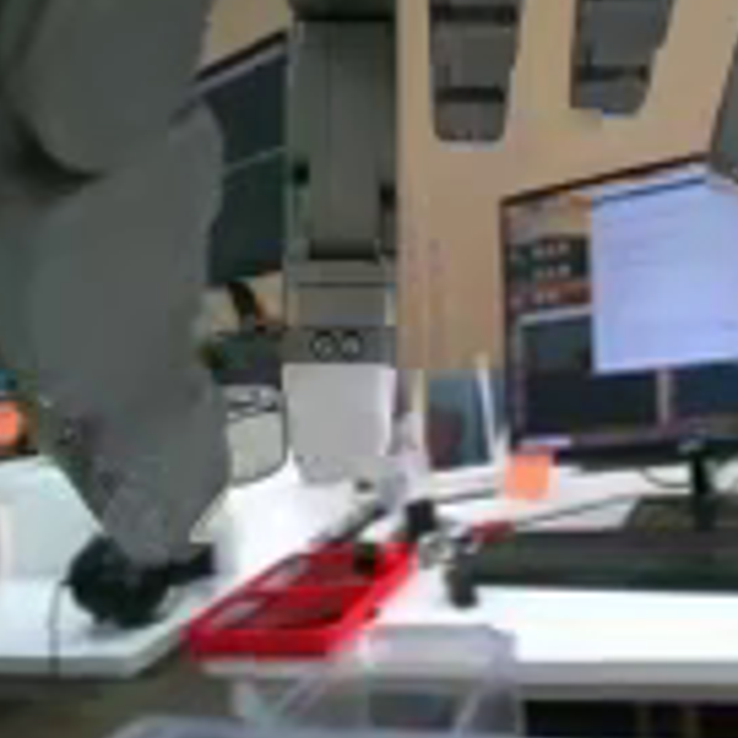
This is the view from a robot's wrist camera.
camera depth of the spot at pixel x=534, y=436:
44.2 inches
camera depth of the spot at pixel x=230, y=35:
133.0 inches
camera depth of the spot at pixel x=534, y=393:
44.3 inches
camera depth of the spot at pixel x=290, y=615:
36.1 inches
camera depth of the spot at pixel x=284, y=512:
51.2 inches
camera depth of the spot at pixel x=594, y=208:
43.0 inches
